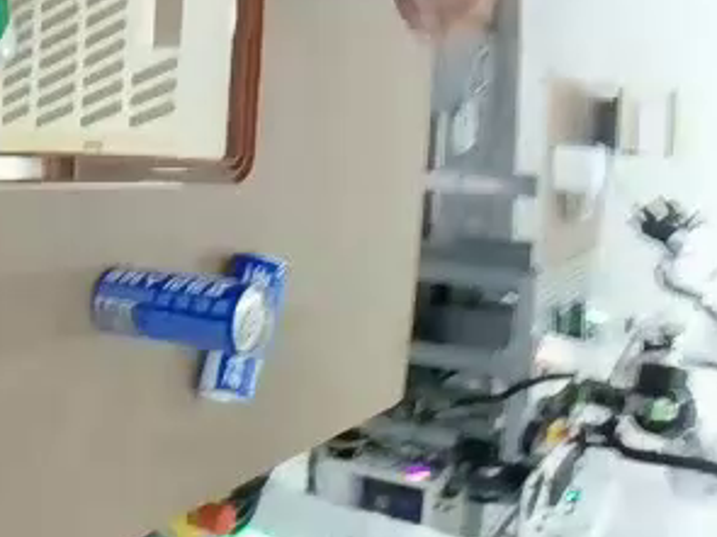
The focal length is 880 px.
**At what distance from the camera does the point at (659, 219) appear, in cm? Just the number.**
275.6

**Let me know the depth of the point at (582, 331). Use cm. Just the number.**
300.5

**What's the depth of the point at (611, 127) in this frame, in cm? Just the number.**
290.4

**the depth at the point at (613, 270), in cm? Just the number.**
404.4

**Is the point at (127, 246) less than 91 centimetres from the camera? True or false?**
true

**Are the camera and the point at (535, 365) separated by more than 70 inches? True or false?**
true

